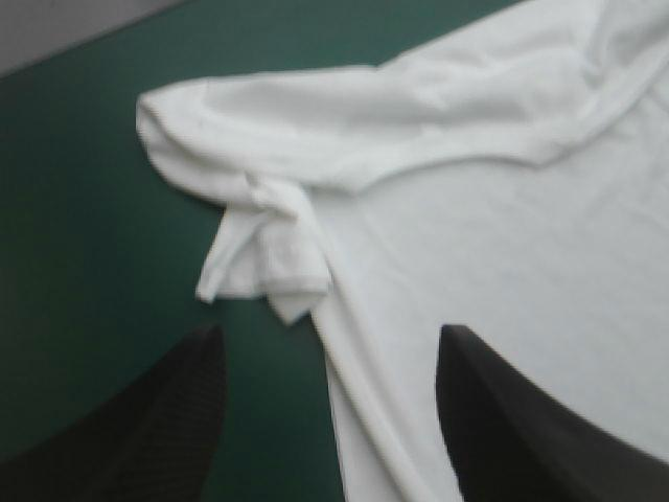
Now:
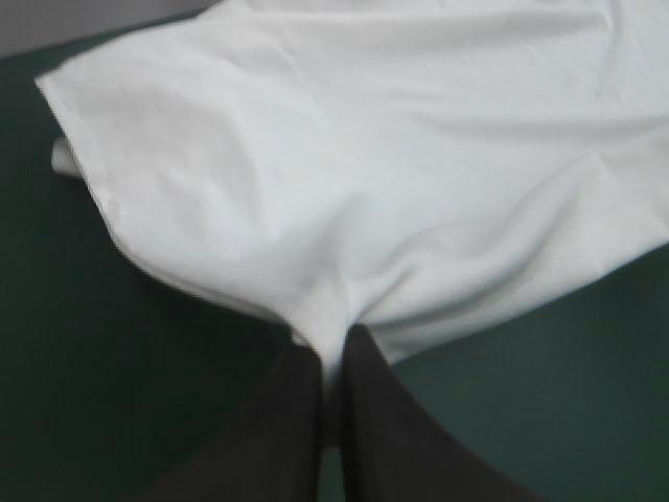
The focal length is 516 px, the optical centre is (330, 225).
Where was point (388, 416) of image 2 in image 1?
on the gripper
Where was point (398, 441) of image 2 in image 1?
on the gripper
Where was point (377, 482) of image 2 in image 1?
on the gripper
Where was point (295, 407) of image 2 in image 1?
on the gripper
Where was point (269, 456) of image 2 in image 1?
on the gripper
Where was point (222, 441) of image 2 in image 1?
on the gripper
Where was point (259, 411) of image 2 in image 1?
on the gripper
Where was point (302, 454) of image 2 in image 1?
on the gripper
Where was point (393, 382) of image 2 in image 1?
on the gripper
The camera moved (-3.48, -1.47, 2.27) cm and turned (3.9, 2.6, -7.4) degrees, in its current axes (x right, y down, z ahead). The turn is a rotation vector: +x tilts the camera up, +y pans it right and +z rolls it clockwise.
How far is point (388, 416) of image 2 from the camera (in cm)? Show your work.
Same point in image 1: it moves with the camera, so can't triangulate
Estimated depth ≈ 7.9 cm
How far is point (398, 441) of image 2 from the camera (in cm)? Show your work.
Same point in image 1: it moves with the camera, so can't triangulate
Estimated depth ≈ 7.2 cm
